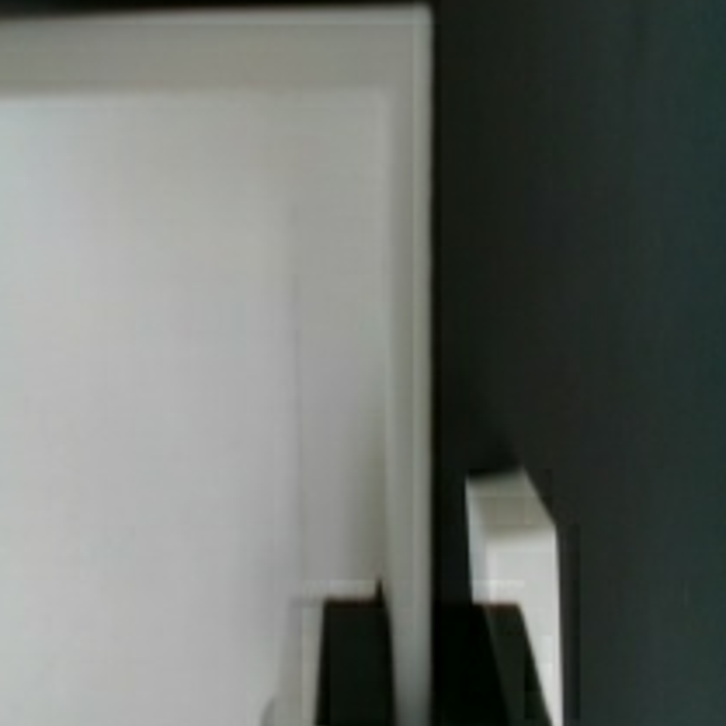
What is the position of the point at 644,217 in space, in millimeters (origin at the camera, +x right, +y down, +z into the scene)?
(91, -27, 179)

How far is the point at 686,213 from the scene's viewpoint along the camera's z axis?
0.179 metres

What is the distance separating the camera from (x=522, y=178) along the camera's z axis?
0.577 feet

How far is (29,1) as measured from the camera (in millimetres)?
166

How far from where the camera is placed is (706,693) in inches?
7.89

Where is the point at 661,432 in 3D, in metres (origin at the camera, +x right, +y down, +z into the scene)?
(0.102, 0.013, 0.188)

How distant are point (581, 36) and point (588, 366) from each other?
2.36 inches

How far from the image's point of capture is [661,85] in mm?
173

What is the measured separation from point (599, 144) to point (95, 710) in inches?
6.80

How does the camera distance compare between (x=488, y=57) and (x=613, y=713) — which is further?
(x=613, y=713)

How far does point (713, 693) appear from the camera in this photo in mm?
201

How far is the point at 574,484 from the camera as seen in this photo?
0.190 meters

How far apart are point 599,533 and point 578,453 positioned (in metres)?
0.019

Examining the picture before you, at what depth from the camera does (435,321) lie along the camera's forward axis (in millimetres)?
182

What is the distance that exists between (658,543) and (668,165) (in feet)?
0.241

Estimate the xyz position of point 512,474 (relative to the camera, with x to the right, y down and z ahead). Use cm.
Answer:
(5.1, 2.1, 18.9)

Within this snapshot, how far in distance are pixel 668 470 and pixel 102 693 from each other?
0.181m

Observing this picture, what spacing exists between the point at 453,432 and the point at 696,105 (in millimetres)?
97

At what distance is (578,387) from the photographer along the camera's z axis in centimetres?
18.6
